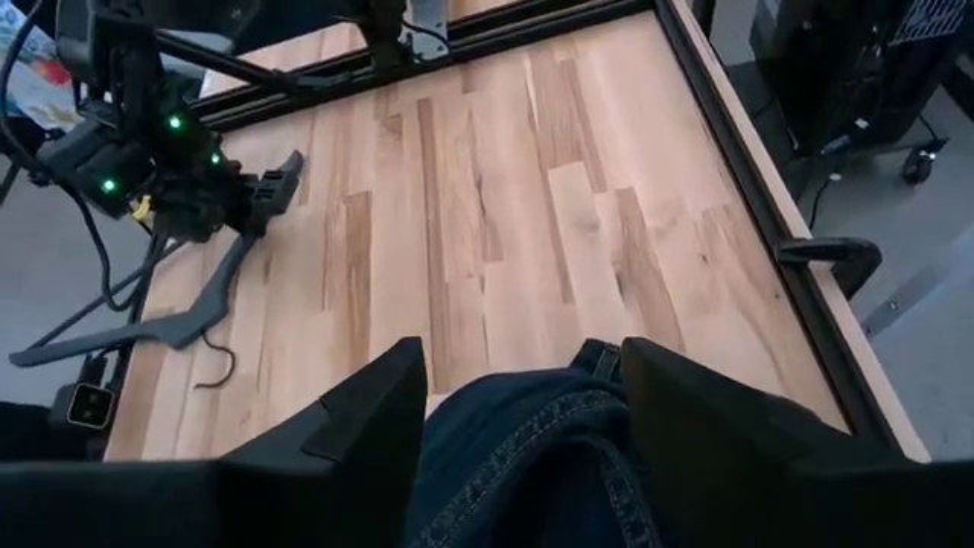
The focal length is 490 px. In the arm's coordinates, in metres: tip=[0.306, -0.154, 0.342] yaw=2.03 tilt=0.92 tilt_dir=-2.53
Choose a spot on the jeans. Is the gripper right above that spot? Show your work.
Jeans: pixel (525, 443)
Where the gripper would land: (559, 454)
Error right in the image ≈ -0.013 m
Error up in the image ≈ 0.004 m
Image right, in the arm's axes = (cos(yaw), sin(yaw)) = (cos(2.03), sin(2.03)) = (-0.443, 0.896)
Image up, in the arm's axes = (-sin(yaw), cos(yaw)) = (-0.896, -0.443)
Move = error right × image right + error up × image up = -0.013 × (-0.443, 0.896) + 0.004 × (-0.896, -0.443) = (0.002, -0.013) m
Goal = tip + move = (0.306, -0.154) + (0.002, -0.013) = (0.308, -0.167) m
Length of the move = √(0.002² + (-0.013)²) = 0.013 m
Lined up (within 0.02 m)? 0.013 < 0.02, so yes
